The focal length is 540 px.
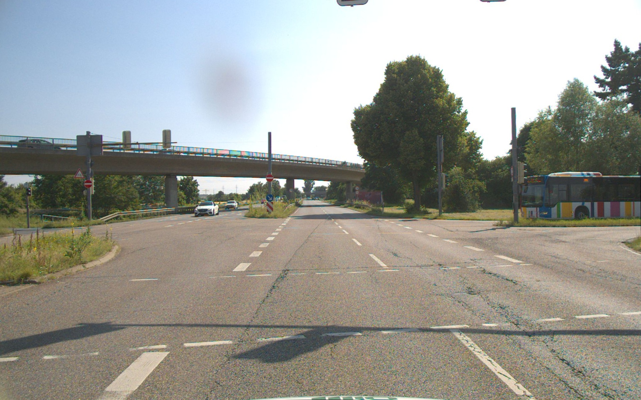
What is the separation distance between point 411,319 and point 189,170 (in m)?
68.6

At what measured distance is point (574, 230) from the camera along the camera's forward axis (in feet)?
81.8

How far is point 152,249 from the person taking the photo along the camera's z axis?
1633 centimetres

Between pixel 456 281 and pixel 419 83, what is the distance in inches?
1702

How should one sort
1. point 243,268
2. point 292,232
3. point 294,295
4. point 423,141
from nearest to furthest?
1. point 294,295
2. point 243,268
3. point 292,232
4. point 423,141

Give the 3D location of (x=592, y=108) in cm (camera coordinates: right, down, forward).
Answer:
(2287, -725, 4626)

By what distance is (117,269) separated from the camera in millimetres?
11681

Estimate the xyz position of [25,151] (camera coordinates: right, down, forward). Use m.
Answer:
(-28.62, -4.10, 51.31)

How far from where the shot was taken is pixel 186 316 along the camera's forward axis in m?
6.93

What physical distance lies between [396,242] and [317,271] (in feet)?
26.6

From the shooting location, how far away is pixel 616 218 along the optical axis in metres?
30.0

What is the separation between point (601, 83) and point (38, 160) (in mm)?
62139

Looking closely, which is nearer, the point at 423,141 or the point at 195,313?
the point at 195,313

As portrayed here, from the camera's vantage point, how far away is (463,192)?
210ft

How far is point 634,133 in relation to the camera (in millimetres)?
45479

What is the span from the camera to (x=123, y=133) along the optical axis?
41340mm

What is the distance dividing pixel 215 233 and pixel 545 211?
20.5 m

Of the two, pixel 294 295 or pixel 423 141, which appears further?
pixel 423 141

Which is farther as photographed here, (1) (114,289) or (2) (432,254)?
(2) (432,254)

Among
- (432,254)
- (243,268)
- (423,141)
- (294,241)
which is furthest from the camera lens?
(423,141)

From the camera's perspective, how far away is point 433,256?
14.4m

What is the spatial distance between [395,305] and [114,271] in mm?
6520

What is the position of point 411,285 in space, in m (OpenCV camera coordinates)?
(1.51, 1.50, 9.51)
